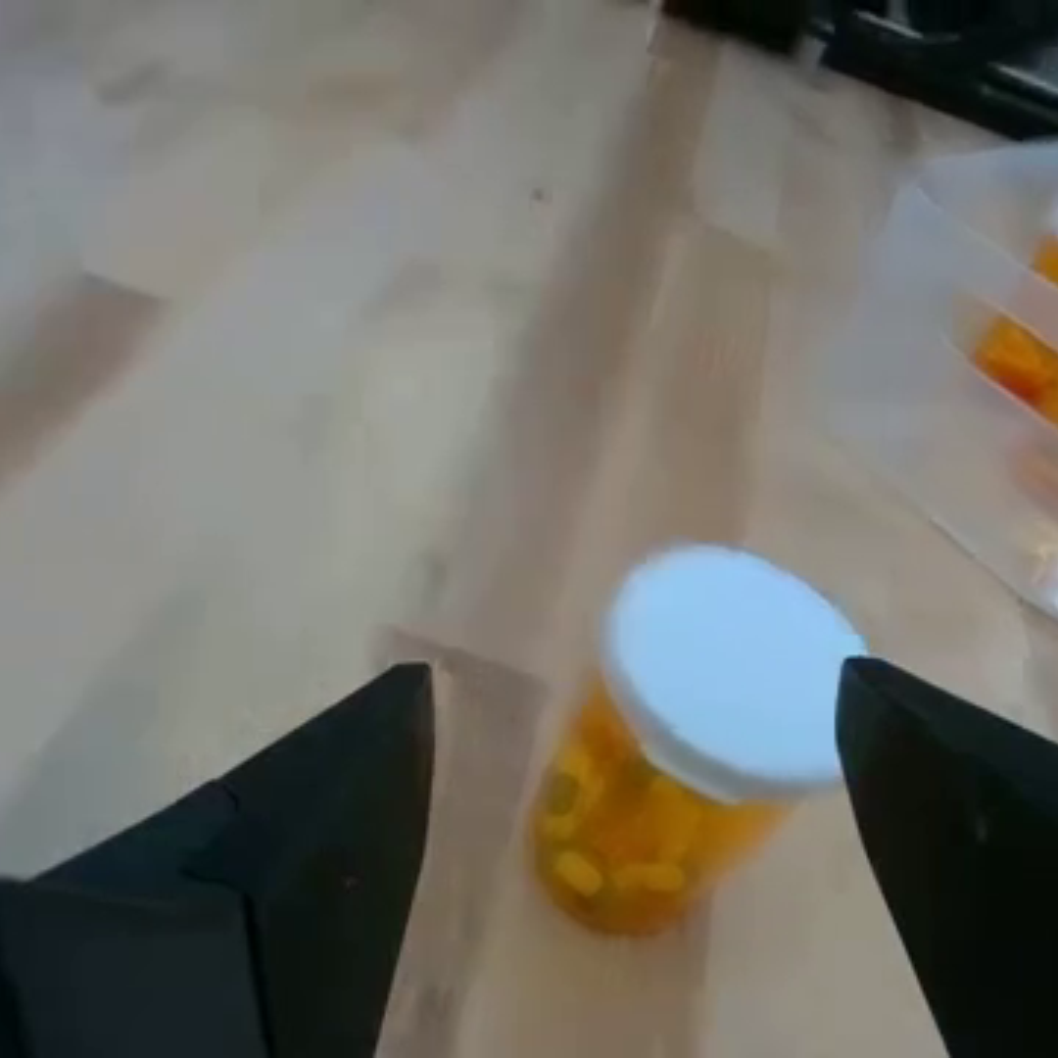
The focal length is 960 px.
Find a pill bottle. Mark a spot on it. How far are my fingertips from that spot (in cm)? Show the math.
Where the fingertips would meet: pixel (648, 705), depth ~ 11.0 cm
Pill bottle: pixel (692, 753), depth ~ 14.1 cm
Forward = object depth - fingertip depth = 14.1 - 11.0 = 3.1 cm
Right of the fingertips ~ 0.9 cm
Down from the fingertips ~ 1.3 cm
Straight-line distance = sqrt(forward**2 + right**2 + down**2) = sqrt(3.1**2 + 0.9**2 + 1.3**2) = 3.5 cm
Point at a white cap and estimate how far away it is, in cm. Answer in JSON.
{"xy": [733, 642], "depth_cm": 15.5}
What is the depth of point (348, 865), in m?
0.077
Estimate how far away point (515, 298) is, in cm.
33.3
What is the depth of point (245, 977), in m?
0.060
